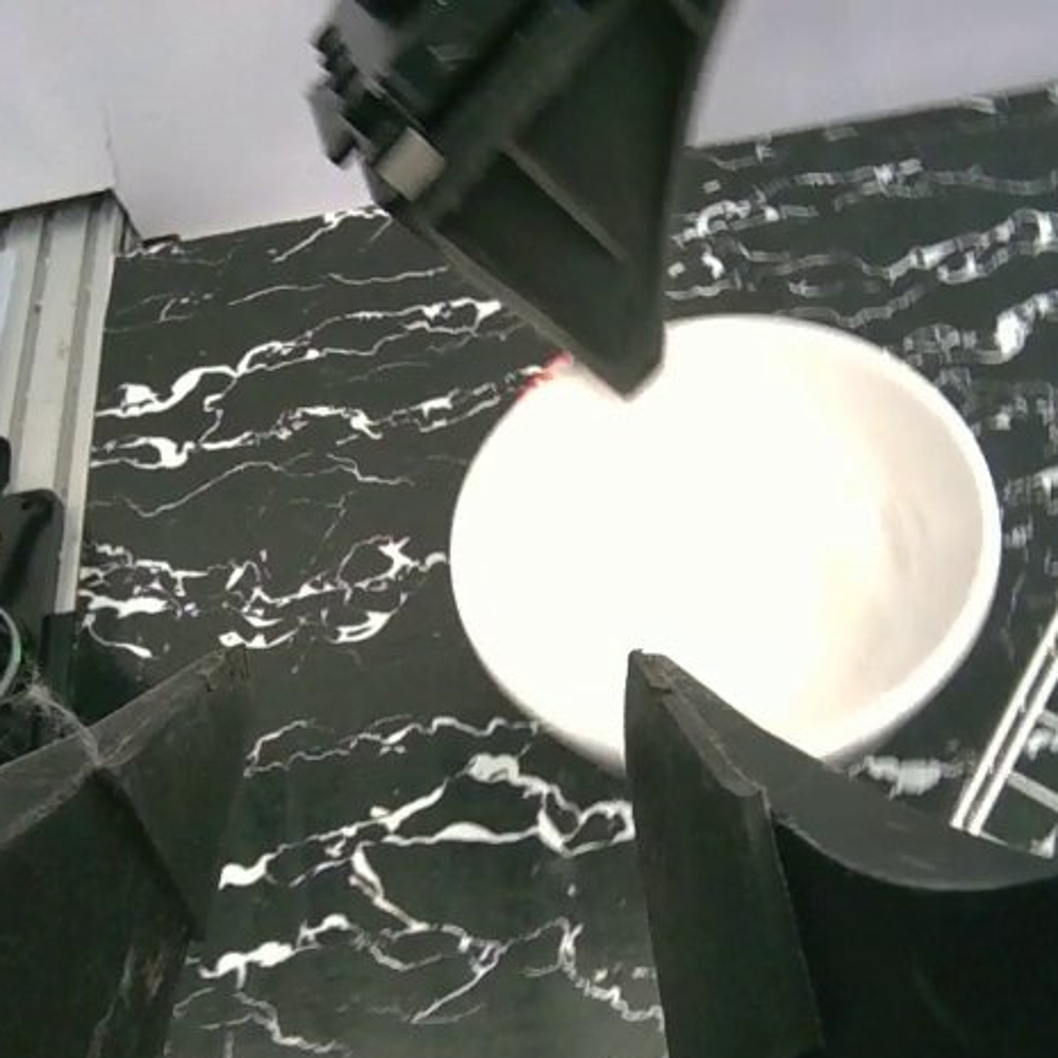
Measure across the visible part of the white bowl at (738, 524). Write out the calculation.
Actual span ≈ 10.8 cm
Opposite edges: (450, 552), (998, 530)
Span in the image = √((998 − 450)² + (552 − 530)²) = 548 px
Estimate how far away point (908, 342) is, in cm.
48.9
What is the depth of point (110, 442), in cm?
51.6
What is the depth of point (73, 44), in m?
0.52
